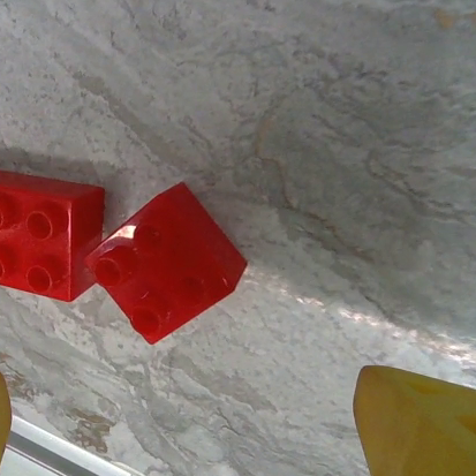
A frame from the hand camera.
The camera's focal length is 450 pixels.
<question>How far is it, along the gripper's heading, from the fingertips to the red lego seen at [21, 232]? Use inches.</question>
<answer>1.9 inches</answer>
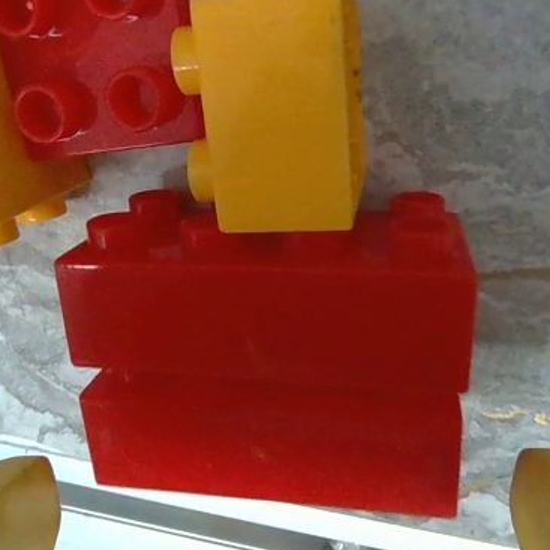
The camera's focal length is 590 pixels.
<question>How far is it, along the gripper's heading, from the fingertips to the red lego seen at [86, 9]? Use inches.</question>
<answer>1.0 inches</answer>
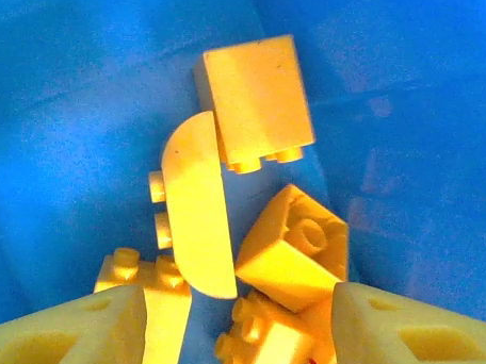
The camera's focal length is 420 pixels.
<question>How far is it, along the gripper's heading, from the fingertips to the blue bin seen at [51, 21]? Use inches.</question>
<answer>3.6 inches</answer>
